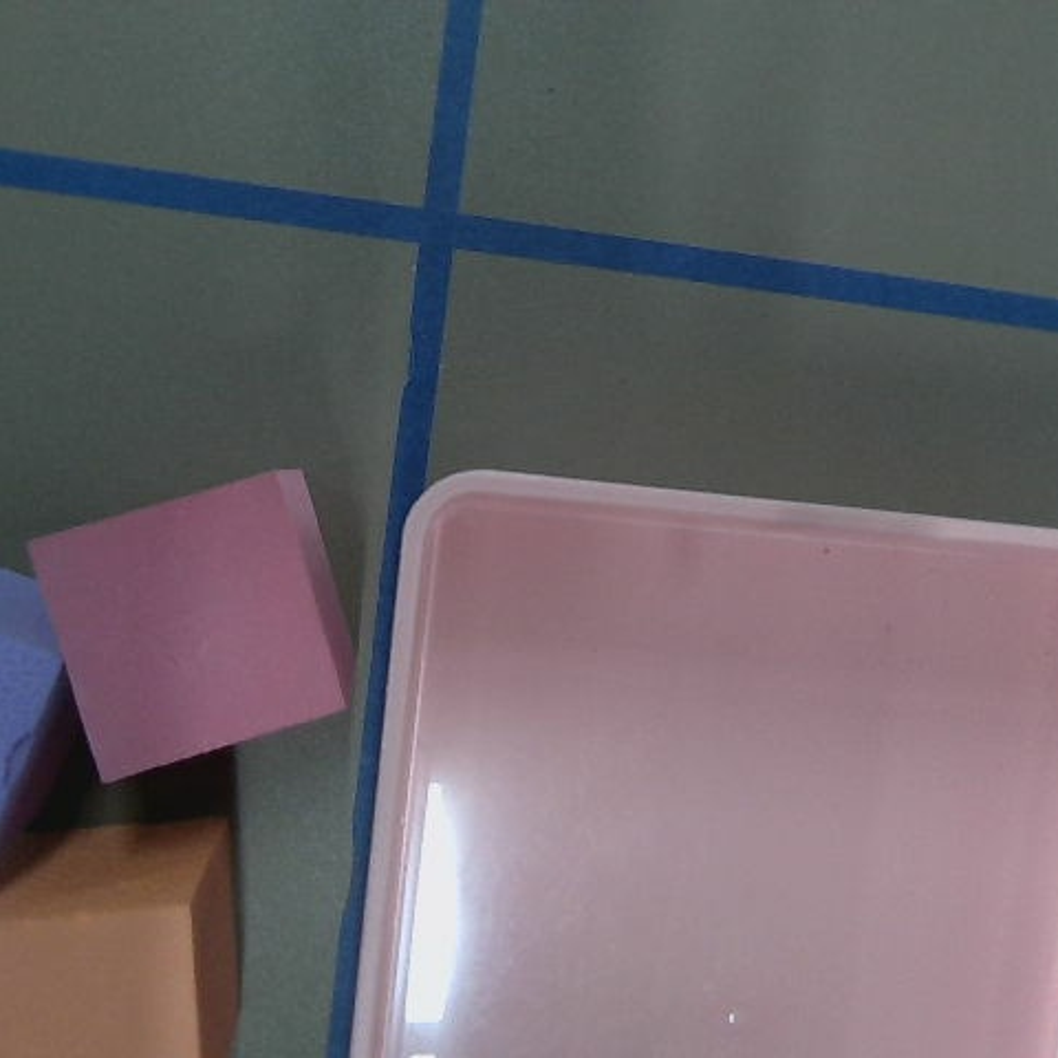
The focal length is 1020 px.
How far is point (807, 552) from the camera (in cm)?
31.0
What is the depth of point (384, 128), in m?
0.291
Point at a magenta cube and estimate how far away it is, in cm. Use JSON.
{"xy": [195, 605], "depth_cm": 23.8}
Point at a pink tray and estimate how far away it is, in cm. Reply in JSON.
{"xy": [763, 781], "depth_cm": 31.4}
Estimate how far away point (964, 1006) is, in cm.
32.6
